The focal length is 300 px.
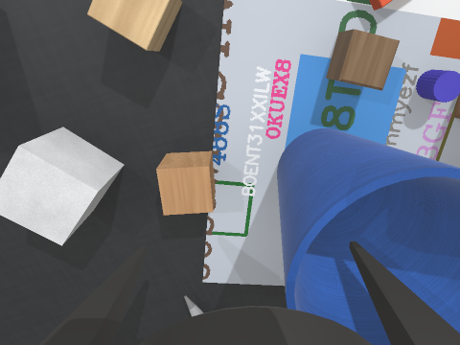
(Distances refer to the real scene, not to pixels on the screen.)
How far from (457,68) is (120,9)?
193mm

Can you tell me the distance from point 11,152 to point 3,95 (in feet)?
0.112

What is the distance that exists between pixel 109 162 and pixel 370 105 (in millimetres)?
167

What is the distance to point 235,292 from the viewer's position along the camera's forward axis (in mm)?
237

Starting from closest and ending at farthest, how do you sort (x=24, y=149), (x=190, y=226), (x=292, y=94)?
(x=24, y=149), (x=292, y=94), (x=190, y=226)

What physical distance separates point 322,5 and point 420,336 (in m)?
0.162

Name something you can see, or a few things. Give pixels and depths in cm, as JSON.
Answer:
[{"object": "cube", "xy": [362, 59], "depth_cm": 14.8}, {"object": "cup", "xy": [400, 226], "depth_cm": 15.3}, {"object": "cap", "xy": [439, 85], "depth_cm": 16.0}]

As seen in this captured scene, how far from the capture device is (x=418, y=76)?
174 mm

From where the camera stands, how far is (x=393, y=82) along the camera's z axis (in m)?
0.176

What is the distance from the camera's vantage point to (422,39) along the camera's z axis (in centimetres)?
16.7

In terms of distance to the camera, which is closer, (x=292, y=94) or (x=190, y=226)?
(x=292, y=94)

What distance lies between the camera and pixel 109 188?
0.204 meters

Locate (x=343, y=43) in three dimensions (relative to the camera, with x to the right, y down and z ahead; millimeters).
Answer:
(61, -69, 155)

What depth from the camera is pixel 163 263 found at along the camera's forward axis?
0.226 m

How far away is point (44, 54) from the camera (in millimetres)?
175

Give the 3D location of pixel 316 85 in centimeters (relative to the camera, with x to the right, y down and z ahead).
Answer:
(5.3, -5.3, 17.7)

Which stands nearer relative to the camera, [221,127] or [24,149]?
[24,149]

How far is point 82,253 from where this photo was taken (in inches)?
8.77
